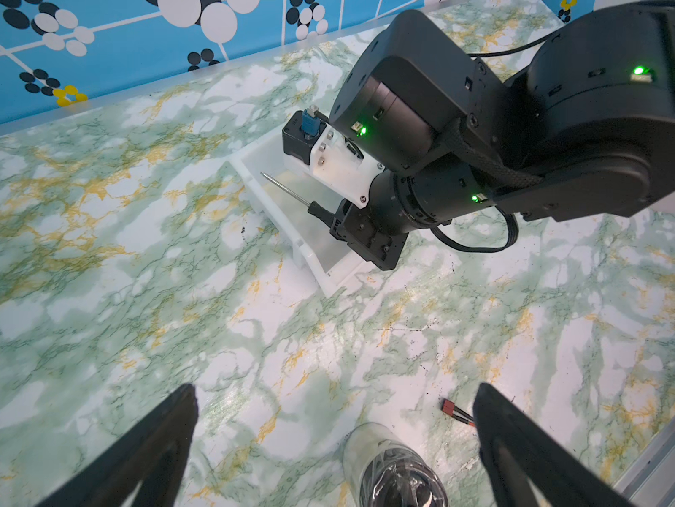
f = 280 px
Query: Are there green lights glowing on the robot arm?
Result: Yes, small green lights are glowing on the arm.
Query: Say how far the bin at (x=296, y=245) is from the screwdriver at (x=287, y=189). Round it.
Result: 12 cm.
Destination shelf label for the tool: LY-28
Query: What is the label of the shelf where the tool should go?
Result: LY-28
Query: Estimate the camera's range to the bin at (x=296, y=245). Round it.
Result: 29 cm.
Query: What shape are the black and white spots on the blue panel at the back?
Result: Round
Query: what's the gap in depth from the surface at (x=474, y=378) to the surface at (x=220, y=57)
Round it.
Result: 10 cm.
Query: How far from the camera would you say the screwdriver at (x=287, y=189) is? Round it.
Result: 39 cm.
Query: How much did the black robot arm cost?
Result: The photo doesn't show the arm's price, so I can't tell.
